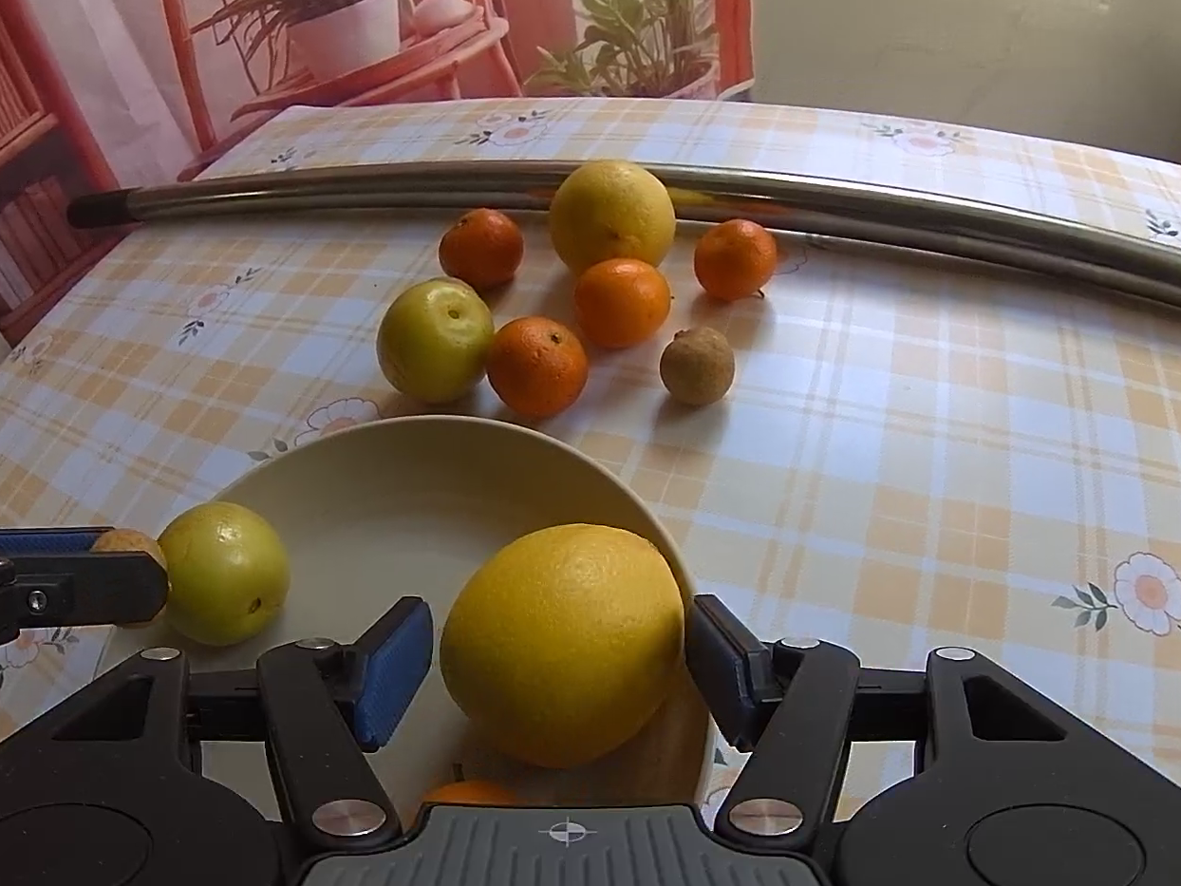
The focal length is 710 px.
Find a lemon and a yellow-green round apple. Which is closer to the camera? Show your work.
Lemon: at (562, 639), depth ≈ 13.4 cm
Yellow-green round apple: at (436, 330), depth ≈ 25.8 cm
Compare the depths: 13.4 < 25.8
Closer: lemon
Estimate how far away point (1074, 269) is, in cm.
25.1
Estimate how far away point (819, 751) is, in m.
0.066
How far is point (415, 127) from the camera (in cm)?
50.3
